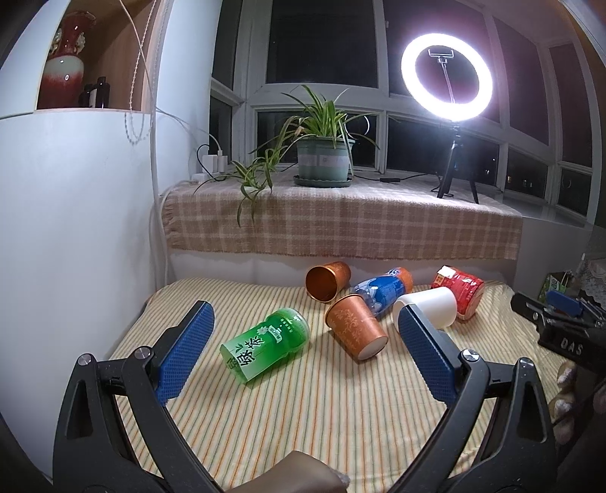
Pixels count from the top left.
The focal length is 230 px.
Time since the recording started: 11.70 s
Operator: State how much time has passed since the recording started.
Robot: 11.70 seconds
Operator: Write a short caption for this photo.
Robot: Robot grippers face a jumble of colourful items on a striped cloth beneath a window.
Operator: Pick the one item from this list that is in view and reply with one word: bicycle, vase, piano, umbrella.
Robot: Vase
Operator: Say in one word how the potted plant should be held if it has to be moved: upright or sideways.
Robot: Upright
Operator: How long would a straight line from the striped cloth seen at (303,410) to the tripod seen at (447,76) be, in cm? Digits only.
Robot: 75.2
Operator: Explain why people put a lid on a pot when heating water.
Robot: A lid keeps heat and steam in, so the water boils faster and uses less energy.
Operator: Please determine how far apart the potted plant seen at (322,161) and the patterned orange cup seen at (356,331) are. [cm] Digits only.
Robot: 37.3
